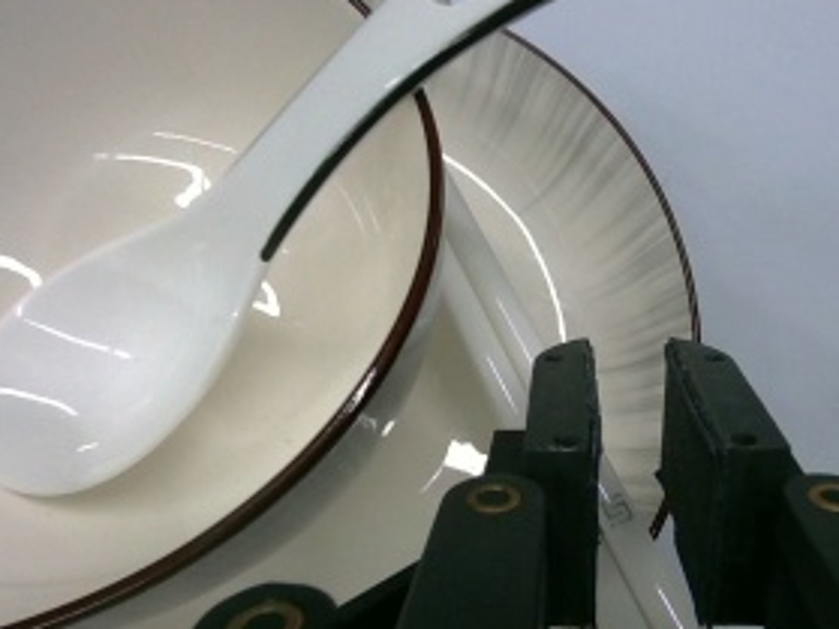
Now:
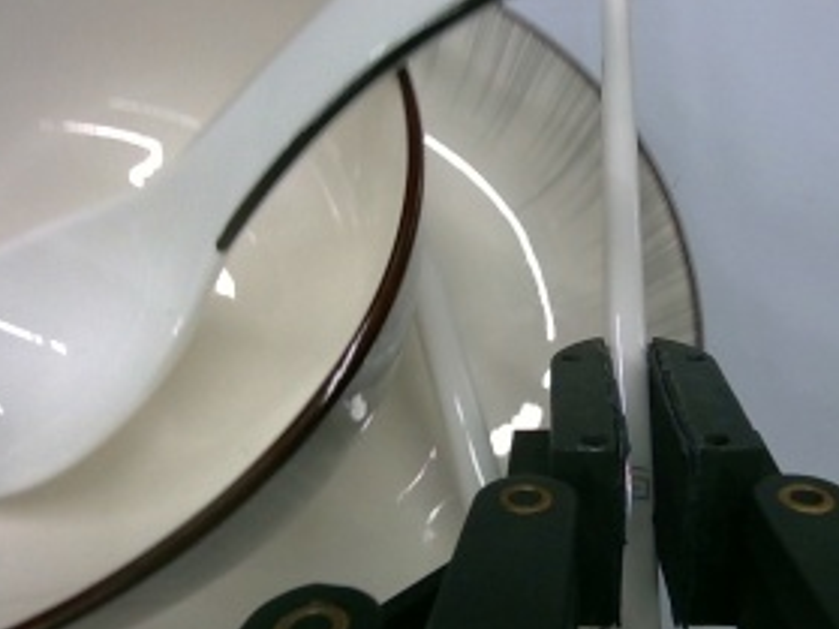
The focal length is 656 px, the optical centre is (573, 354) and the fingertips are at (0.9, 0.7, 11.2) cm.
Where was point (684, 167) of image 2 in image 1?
[674, 164]
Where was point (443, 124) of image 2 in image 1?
[450, 137]
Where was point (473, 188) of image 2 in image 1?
[481, 193]
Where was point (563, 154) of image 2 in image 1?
[562, 157]
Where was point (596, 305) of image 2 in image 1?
[598, 298]
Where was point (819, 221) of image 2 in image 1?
[803, 210]
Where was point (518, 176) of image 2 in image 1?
[521, 179]
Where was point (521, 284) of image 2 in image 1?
[530, 280]
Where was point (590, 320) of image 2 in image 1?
[595, 310]
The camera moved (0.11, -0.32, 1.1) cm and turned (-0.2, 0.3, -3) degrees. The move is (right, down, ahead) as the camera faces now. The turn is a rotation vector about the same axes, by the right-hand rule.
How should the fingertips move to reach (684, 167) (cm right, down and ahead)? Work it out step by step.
Same point in image 1: (674, 164)
Lens distortion: small
Corrected for the turn = (674, 164) rotated by (0.2, -0.3, 3) degrees = (680, 167)
Disparity in x = 680 - 684 = -4 px, too small to triangulate
Depth ≈ 17.3 cm
Right of the camera = (x - centre x) · depth / focal length = (684 - 573) · 17.3 / 656 = 2.9 cm
Down from the camera = (y - centre y) · depth / focal length = (167 - 354) · 17.3 / 656 = -4.9 cm
Offset = (right, down, depth) - fingertips = (2.9, -4.9, 17.3) - (0.9, 0.7, 11.2) = (2.0, -5.6, 6.1) cm
If I closed now, would that point be between the fingertips? no
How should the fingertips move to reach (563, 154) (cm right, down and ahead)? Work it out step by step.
Same point in image 1: (562, 157)
Lens distortion: small
Corrected for the turn = (562, 157) rotated by (0.2, -0.3, 3) degrees = (569, 154)
Disparity in x = 569 - 563 = 6 px, too small to triangulate
Depth ≈ 14.5 cm
Right of the camera = (x - centre x) · depth / focal length = (563 - 573) · 14.5 / 656 = -0.2 cm
Down from the camera = (y - centre y) · depth / focal length = (154 - 354) · 14.5 / 656 = -4.4 cm
Offset = (right, down, depth) - fingertips = (-0.2, -4.4, 14.5) - (0.9, 0.7, 11.2) = (-1.1, -5.1, 3.3) cm
If I closed now, would that point be between the fingertips? no
